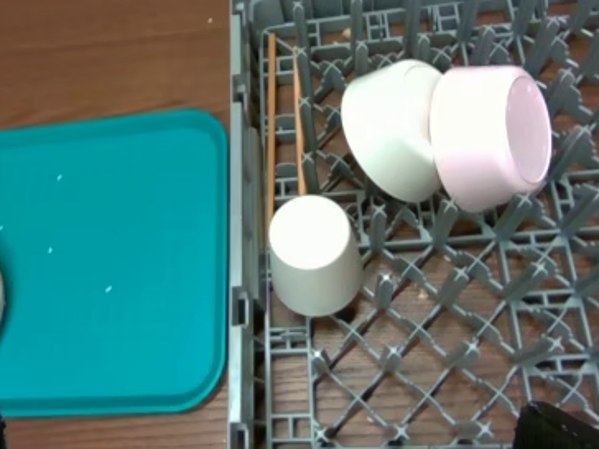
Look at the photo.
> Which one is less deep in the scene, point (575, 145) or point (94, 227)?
point (575, 145)
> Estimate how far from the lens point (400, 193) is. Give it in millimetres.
433mm
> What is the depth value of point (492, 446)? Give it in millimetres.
410mm
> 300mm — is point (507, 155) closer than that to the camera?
no
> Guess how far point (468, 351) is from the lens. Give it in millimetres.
382mm
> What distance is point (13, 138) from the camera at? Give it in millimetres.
573mm
